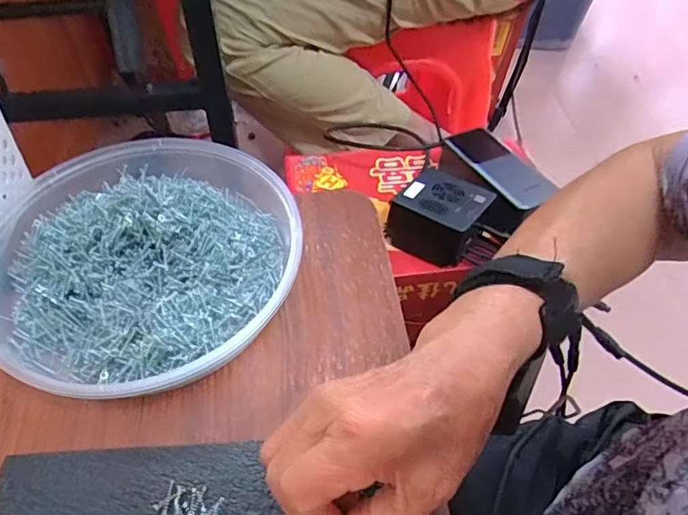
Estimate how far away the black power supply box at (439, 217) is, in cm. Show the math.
Edges: (393, 198), (475, 235)
True span: about 8.9 cm
Apparent span = sqrt((475 - 393)^2 + (235 - 198)^2) = 90 px
Focal length: about 490 px
Depth = focal length * true span / apparent span = 490 * 8.9 / 90 = 48.5 cm
